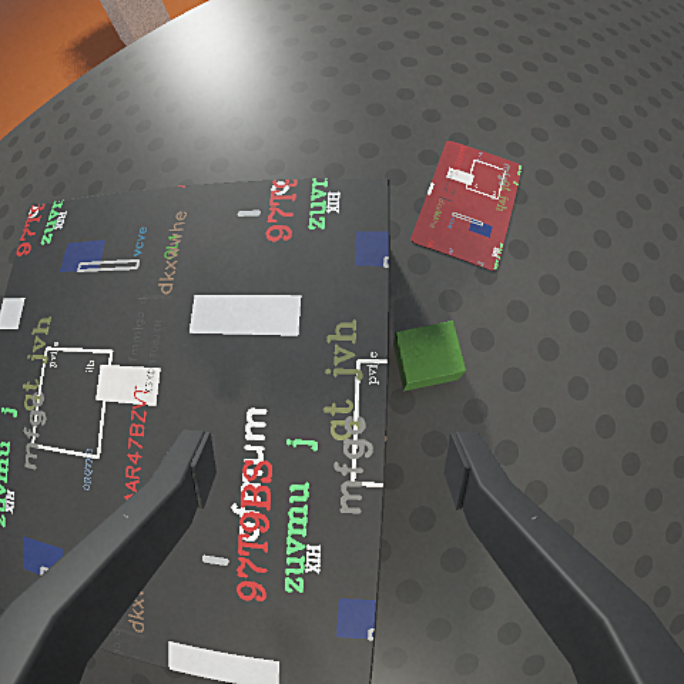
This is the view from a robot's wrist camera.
Q: How much farther forward along the gripper's pointing direction is the card located at [469, 205] than the fingertips?
A: 15.5 cm
Q: Along the gripper's pointing direction, would the box located at [223, 355] lie beyond a 6.5 cm advance? (yes/no)
A: no
Q: how to center the jaws on the card located at [469, 205]? left or right, up or down, how much
A: right: 8.6 cm, up: 7.1 cm
Q: Along the gripper's pointing direction, would the block located at [428, 355] lie beyond a 11 cm advance? (yes/no)
A: no
Q: Determine whether the spot at pixel [465, 341] is within 6 cm of the end-effector fingertips. (yes/no)
A: no
Q: Find the depth of the spot at pixel [589, 61].
A: 29.2 cm
